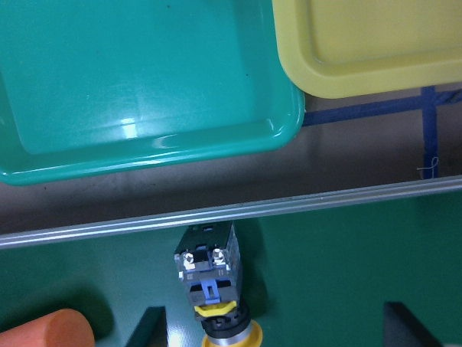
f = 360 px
How far away from the fingertips is the orange cylinder? Use centimeters.
15.7 cm.
